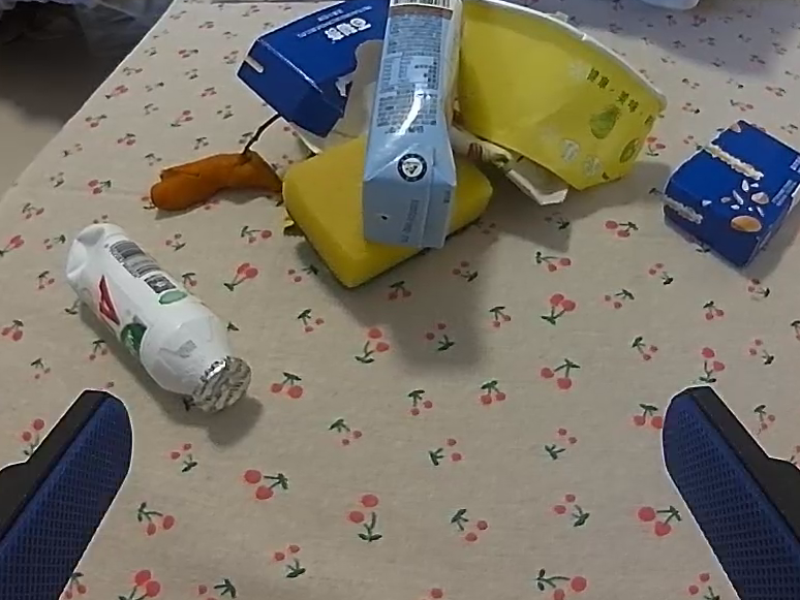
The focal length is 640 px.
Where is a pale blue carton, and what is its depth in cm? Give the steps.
Pixel: (410, 126)
Edge pixels: (371, 110), (451, 118)
Span in pixels = sqrt((451 - 371)**2 + (118 - 110)**2) = 80 px
Physical span ~ 3.2 cm
Distance = focal length * physical span / span in pixels = 640 * 3.2 / 80 = 25.6 cm
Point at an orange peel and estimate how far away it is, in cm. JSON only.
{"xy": [206, 178], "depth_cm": 34.0}
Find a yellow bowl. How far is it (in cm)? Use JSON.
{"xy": [554, 97], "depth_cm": 30.8}
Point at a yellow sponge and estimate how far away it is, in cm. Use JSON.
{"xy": [354, 226], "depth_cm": 27.7}
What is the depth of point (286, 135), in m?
0.387
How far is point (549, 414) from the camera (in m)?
0.245
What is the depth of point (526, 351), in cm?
26.8
